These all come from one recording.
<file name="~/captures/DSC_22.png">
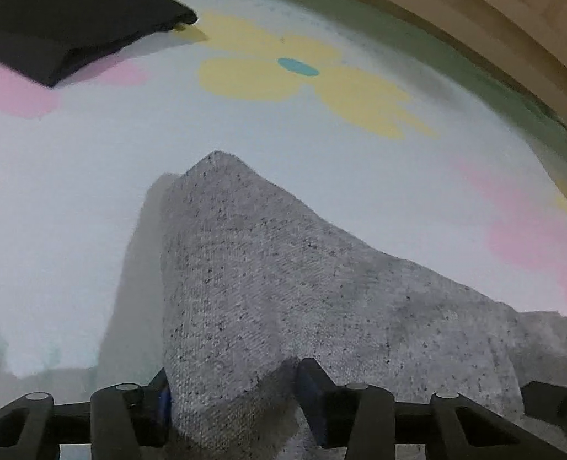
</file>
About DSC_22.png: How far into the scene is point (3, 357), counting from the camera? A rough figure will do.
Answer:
about 5 inches
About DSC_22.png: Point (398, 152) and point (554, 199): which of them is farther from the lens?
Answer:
point (554, 199)
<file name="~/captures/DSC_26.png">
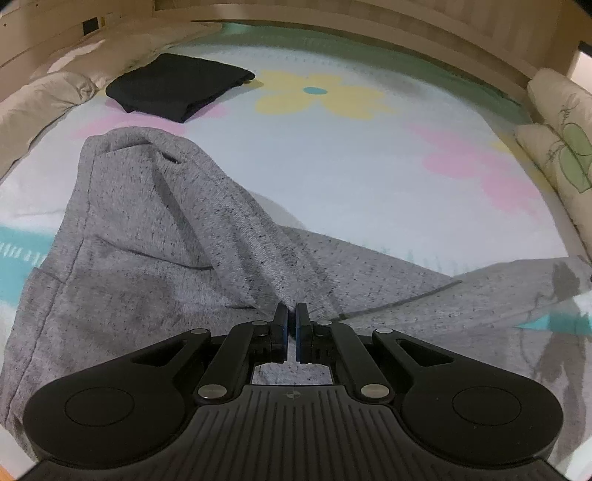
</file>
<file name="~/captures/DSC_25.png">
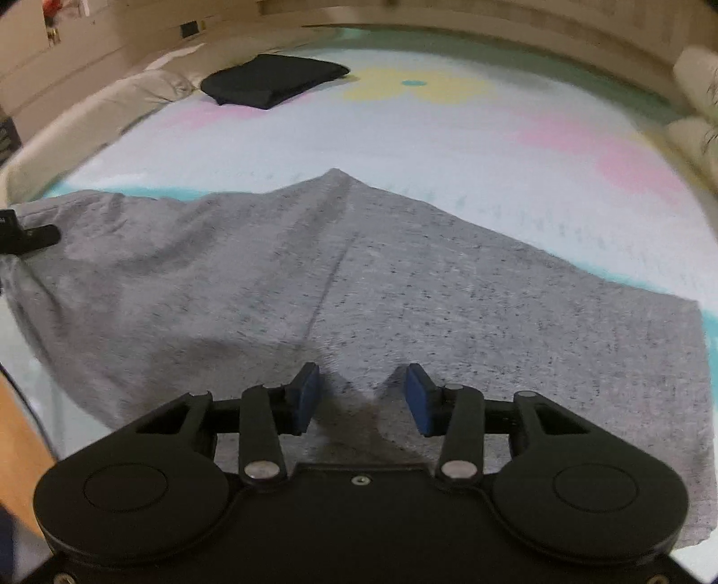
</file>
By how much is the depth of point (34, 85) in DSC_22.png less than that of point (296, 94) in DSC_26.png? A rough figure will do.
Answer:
9 inches
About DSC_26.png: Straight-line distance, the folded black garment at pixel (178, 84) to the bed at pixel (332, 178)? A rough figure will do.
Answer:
about 14 inches
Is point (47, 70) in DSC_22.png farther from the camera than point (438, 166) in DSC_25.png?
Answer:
nope
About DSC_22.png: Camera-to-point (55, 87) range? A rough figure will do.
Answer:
about 11 inches
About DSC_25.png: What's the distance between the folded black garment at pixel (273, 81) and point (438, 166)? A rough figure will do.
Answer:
about 16 inches
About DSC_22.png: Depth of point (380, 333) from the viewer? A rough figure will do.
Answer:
about 7 inches
